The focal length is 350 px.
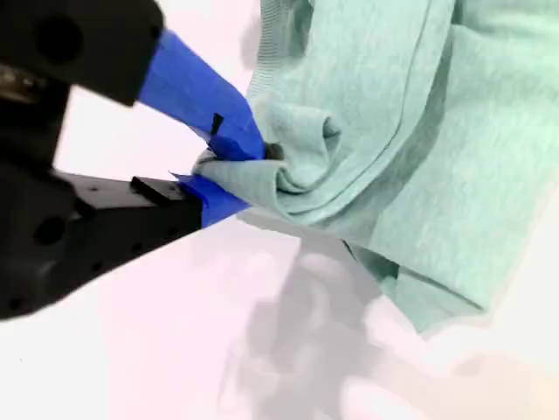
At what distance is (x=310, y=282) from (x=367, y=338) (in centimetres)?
3.2

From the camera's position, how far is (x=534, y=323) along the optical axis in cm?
10.0

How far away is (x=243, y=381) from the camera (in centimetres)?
17.0

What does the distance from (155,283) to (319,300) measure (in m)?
0.116

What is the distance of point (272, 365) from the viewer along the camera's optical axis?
16.0 cm

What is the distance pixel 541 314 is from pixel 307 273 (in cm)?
8.0

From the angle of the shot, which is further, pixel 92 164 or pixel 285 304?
pixel 92 164

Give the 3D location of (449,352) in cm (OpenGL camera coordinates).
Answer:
(5.6, -4.6, -11.3)

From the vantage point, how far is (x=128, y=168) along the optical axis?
0.230m

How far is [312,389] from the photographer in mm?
147

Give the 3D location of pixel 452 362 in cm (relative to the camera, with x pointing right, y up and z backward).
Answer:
(5.6, -4.9, -11.3)

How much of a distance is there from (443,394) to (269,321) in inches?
3.01

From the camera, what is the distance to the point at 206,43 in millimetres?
183

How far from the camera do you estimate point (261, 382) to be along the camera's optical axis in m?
0.163

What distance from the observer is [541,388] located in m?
0.099

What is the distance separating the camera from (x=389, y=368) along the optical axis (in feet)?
0.413

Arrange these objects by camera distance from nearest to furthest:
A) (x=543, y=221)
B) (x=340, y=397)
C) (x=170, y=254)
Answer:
(x=543, y=221), (x=340, y=397), (x=170, y=254)

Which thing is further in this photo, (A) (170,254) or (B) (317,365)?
(A) (170,254)

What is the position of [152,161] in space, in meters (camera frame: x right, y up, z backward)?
(-0.081, 0.033, -0.214)

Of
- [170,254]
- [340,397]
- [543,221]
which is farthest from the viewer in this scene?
[170,254]

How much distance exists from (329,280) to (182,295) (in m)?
0.097

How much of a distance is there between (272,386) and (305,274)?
2.26 inches

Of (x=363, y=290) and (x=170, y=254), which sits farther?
(x=170, y=254)
